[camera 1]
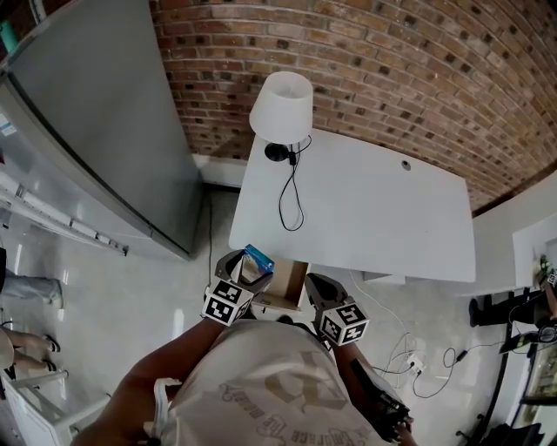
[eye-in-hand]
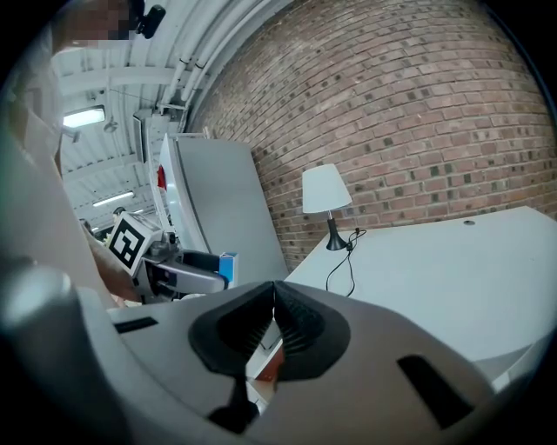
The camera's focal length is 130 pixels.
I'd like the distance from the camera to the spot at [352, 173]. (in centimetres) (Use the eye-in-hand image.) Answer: 59.8
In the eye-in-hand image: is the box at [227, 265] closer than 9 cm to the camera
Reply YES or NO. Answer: NO
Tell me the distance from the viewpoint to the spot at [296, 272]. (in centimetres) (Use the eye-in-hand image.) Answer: 49.2
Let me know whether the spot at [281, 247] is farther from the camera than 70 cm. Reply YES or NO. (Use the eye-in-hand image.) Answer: YES
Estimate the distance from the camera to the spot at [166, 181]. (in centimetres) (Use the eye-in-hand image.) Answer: 60.8
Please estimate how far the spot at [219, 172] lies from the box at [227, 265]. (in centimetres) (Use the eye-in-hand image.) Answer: 67.5
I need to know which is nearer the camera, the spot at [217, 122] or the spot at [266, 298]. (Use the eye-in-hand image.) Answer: spot at [266, 298]
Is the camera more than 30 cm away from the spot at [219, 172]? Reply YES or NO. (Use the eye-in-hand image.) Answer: YES
